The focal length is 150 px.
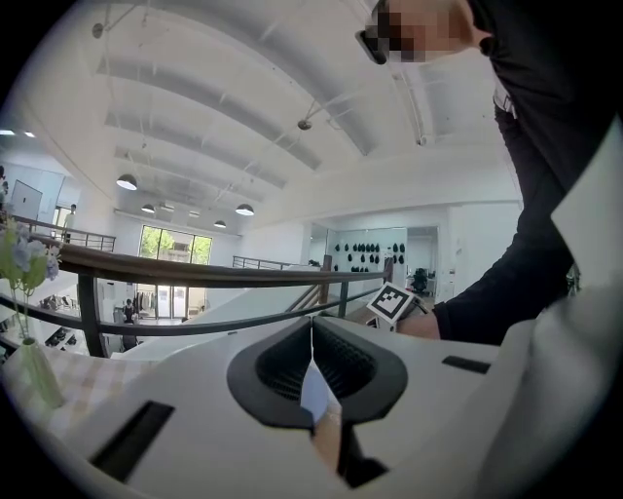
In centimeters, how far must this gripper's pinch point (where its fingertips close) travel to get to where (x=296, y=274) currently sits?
67.3

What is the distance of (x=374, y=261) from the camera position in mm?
4474

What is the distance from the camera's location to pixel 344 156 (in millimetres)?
3324

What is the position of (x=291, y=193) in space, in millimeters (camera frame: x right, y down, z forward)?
(-620, -1746, 4670)

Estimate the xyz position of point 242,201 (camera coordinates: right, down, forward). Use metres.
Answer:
(-2.891, -1.937, 5.848)

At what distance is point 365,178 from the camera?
2941mm

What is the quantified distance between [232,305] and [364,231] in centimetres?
443.1

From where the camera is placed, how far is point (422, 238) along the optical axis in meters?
5.915

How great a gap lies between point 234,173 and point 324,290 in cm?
450.5

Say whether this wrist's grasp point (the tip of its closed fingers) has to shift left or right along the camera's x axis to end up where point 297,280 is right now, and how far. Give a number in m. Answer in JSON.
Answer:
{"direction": "left", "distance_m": 0.077}

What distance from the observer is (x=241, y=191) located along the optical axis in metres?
5.137

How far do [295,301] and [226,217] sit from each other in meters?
5.951

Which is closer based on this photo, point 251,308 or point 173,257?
point 251,308

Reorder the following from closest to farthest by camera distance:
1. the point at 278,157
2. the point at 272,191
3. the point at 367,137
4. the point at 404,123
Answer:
the point at 404,123
the point at 367,137
the point at 278,157
the point at 272,191

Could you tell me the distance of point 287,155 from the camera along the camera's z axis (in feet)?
11.542

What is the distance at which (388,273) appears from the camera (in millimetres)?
2303

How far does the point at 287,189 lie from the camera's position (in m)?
4.841

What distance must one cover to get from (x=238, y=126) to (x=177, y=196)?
4.716 m

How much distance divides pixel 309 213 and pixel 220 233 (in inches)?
199.57

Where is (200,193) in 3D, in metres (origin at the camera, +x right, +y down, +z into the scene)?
(-4.680, -2.249, 5.200)

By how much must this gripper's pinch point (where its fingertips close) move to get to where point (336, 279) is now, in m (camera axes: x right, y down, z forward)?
(0.181, 0.186, 0.938)

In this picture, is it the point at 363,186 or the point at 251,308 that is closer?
the point at 251,308

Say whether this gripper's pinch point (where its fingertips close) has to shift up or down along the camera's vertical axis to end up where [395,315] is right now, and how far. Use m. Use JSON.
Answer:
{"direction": "down", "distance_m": 0.053}

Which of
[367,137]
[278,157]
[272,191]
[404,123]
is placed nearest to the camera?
[404,123]

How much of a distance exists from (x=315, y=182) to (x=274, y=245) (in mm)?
2574

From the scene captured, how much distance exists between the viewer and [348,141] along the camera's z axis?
255.0cm

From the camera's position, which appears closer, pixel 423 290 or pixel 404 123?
pixel 404 123
